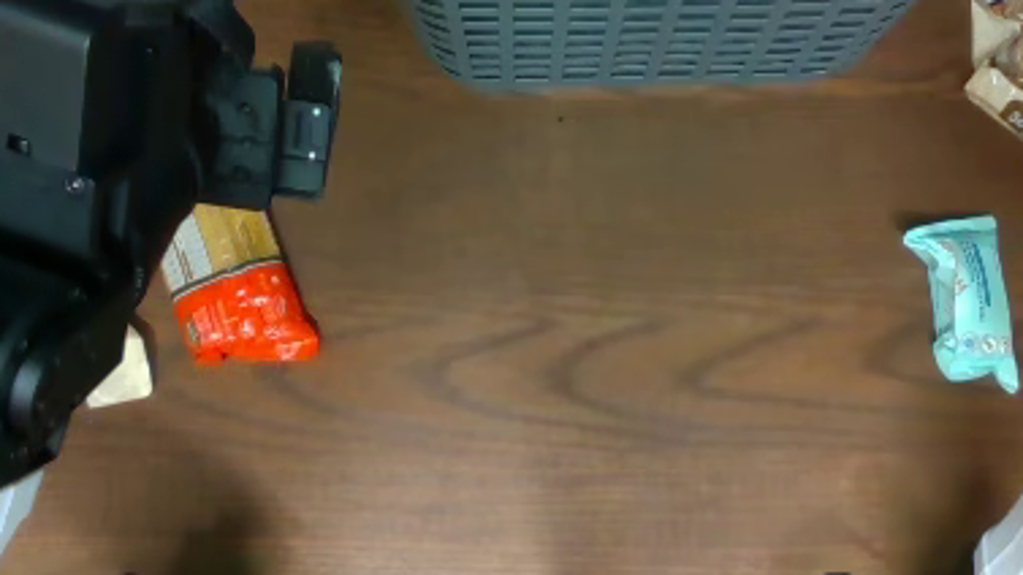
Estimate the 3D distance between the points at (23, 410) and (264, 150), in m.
0.181
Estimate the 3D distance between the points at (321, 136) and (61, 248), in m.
0.160
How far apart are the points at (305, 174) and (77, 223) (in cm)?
16.4
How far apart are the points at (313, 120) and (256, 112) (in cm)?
3.1
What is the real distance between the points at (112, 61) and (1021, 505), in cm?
54.1
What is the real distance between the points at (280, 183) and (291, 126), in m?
0.029
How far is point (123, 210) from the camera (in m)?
0.401
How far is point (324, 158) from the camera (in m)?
0.535
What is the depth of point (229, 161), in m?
0.513
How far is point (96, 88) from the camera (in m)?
0.369
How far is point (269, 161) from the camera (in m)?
0.513
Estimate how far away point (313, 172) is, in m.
0.538
